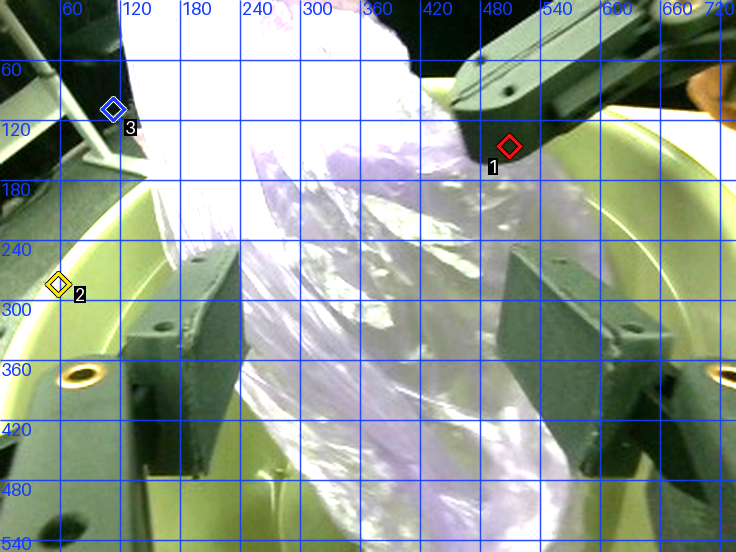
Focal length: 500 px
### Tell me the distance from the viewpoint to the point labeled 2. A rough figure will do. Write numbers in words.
seventeen centimetres

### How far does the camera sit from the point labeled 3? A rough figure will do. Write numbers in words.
two hundred two centimetres

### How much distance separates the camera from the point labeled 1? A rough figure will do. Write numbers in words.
twelve centimetres

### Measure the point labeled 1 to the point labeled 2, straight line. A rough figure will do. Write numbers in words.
sixteen centimetres

